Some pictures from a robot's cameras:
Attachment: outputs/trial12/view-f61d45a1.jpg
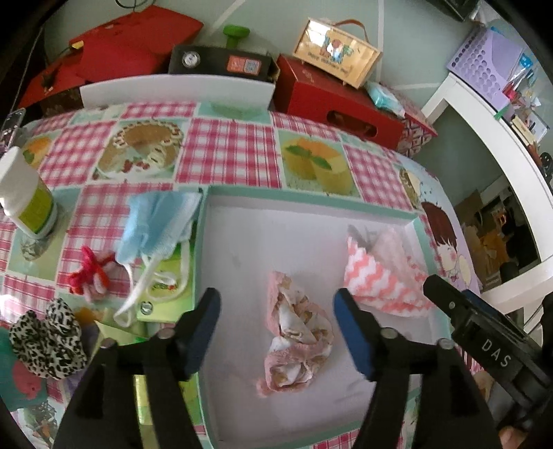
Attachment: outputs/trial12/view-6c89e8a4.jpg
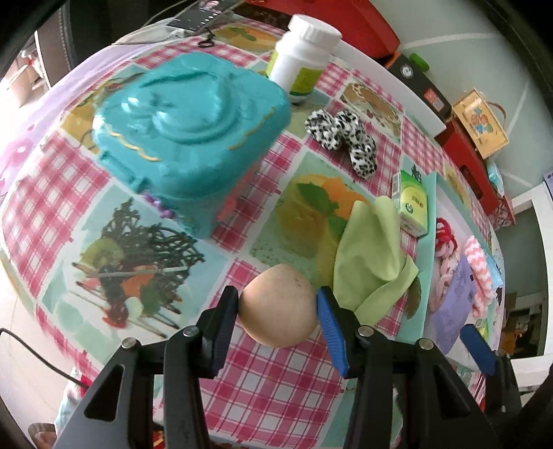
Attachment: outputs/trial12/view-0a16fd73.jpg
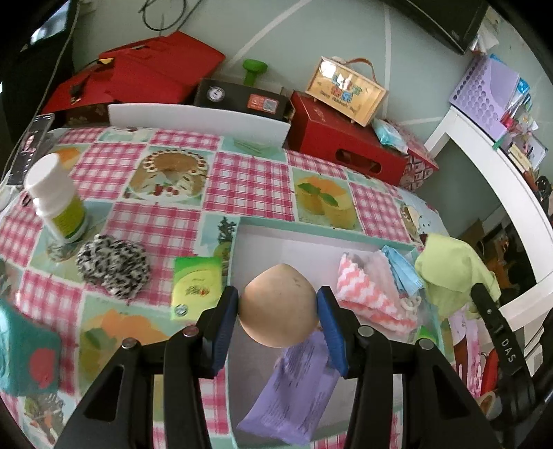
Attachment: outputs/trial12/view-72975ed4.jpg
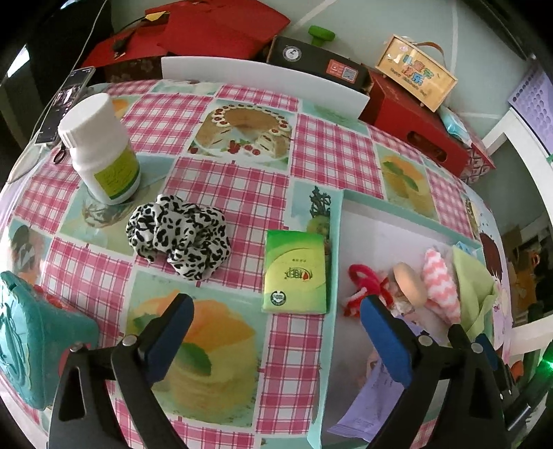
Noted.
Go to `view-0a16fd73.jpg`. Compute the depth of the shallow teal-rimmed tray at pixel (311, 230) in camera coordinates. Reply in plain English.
It's 10.1 inches away.

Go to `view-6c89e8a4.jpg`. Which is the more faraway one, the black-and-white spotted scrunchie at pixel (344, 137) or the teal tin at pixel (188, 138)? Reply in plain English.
It's the black-and-white spotted scrunchie.

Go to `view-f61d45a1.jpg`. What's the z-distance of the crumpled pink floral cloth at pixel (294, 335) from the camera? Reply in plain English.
The crumpled pink floral cloth at pixel (294, 335) sits about 5.6 inches away.

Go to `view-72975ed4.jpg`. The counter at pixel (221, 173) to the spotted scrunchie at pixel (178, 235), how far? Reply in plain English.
3.7 inches or so.

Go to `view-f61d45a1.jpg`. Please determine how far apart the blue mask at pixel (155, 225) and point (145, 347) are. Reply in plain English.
The distance is about 4.0 inches.

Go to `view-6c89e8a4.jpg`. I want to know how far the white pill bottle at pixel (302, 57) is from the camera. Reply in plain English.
Close to 5.8 inches.

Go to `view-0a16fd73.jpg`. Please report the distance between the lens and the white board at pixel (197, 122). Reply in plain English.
Roughly 14.0 inches from the viewpoint.

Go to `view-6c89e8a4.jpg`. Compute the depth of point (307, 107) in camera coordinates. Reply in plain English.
Somewhere near 8.5 inches.

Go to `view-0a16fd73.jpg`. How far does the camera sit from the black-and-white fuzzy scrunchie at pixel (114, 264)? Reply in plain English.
It's about 5.9 inches away.

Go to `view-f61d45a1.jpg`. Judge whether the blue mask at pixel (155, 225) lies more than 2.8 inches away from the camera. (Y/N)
Y.

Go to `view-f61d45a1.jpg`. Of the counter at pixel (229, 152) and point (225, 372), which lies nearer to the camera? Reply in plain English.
Looks like point (225, 372).

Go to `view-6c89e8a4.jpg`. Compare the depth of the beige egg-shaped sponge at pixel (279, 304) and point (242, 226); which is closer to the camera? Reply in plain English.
I'd say the beige egg-shaped sponge at pixel (279, 304).

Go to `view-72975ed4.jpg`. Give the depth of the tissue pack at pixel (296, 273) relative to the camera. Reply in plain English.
6.0 inches or so.

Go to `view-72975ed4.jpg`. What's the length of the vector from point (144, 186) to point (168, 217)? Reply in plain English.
Roughly 3.4 inches in a straight line.

